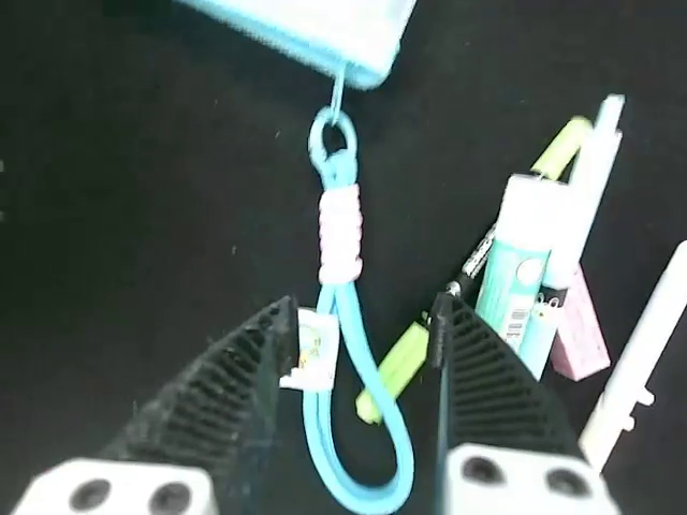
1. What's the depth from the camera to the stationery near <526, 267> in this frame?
17.1 cm
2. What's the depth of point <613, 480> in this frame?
21.4 cm
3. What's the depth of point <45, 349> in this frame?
18.0 cm
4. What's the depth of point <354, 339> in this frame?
18.3 cm
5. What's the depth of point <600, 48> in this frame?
19.8 cm
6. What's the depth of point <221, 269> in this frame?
18.7 cm
